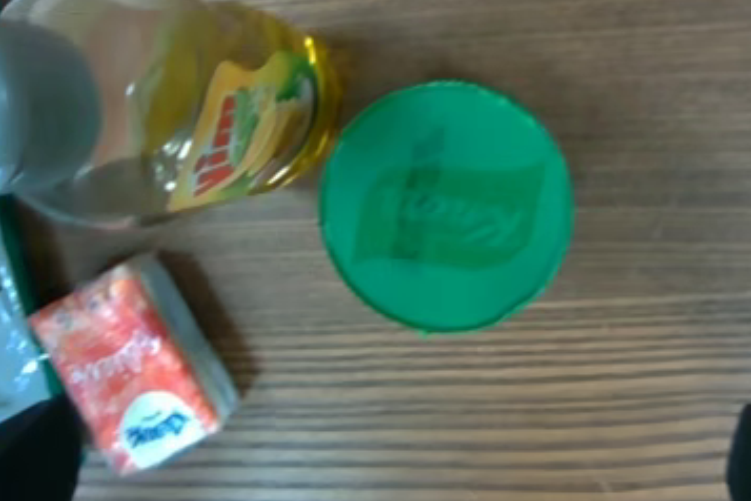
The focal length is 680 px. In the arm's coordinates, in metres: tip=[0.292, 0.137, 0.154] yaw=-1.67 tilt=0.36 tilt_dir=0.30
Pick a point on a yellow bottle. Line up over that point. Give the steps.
Yellow bottle: pixel (215, 78)
Going straight down, the gripper lands at: (450, 293)
Error right in the image: about -0.055 m
Error up in the image: about 0.053 m
Image right, in the arm's axes = (cos(yaw), sin(yaw)) = (cos(-1.67), sin(-1.67)) = (-0.099, -0.995)
Image up, in the arm's axes = (-sin(yaw), cos(yaw)) = (0.995, -0.099)
Move = error right * image right + error up * image up = -0.055 * (-0.099, -0.995) + 0.053 * (0.995, -0.099) = (0.058, 0.049) m
Target = tip + move = (0.292, 0.137) + (0.058, 0.049) = (0.350, 0.186) m
Distance to move = sqrt(0.058^2 + 0.049^2) = 0.076 m
Lined up before the move (within 0.02 m)? 0.076 >= 0.02, so no
